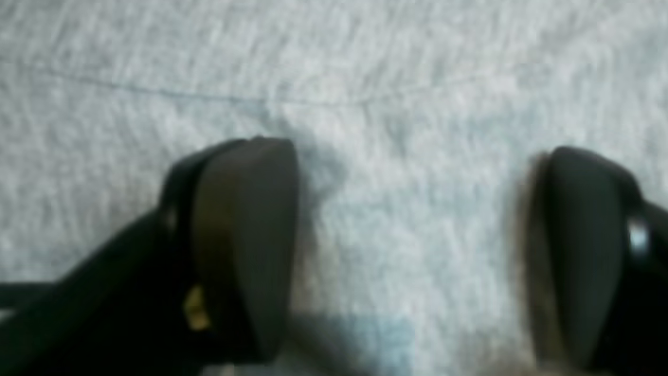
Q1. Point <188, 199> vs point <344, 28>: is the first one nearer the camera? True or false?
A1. True.

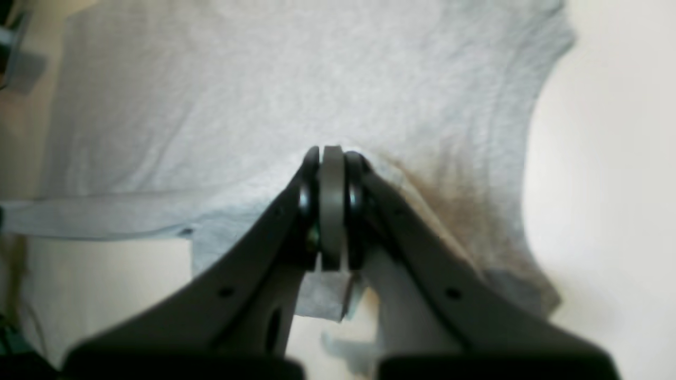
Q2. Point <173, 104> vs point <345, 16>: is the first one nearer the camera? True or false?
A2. False.

